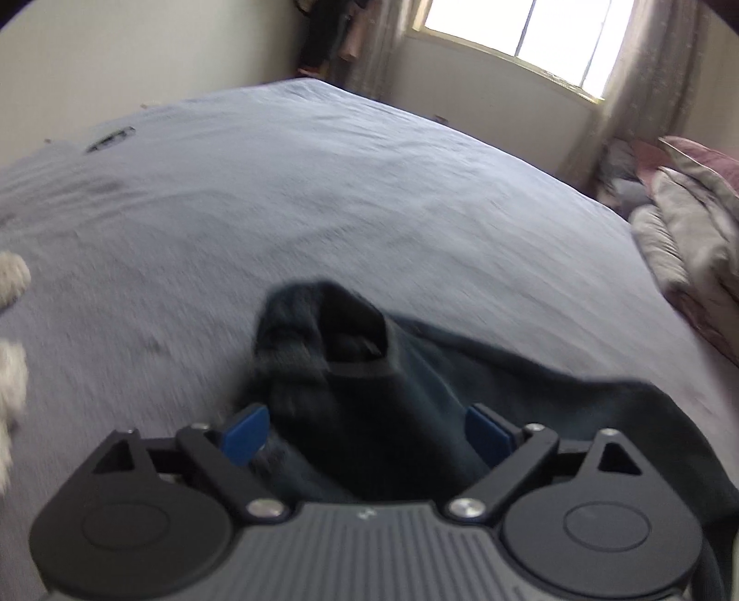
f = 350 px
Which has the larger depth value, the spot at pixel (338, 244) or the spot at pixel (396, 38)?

The spot at pixel (396, 38) is further away.

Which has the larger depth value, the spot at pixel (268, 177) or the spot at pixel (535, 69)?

The spot at pixel (535, 69) is further away.

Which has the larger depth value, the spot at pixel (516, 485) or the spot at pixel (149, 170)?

The spot at pixel (149, 170) is further away.

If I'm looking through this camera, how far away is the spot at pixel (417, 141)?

Depth: 33.5 inches.

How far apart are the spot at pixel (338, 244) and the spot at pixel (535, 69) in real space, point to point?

Around 89.0 inches, point to point.

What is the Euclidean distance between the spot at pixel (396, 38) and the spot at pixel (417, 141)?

61.5 inches

